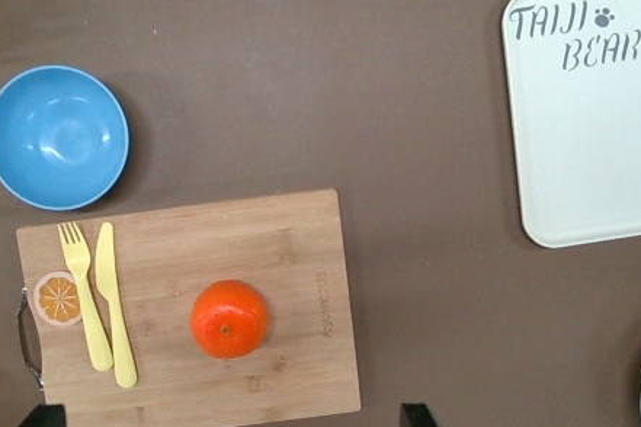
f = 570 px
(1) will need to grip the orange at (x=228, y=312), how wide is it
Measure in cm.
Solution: I'd estimate 7.3 cm.
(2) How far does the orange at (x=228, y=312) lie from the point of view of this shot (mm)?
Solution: That's 524 mm.
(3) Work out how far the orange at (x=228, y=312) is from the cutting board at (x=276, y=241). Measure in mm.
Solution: The distance is about 92 mm.
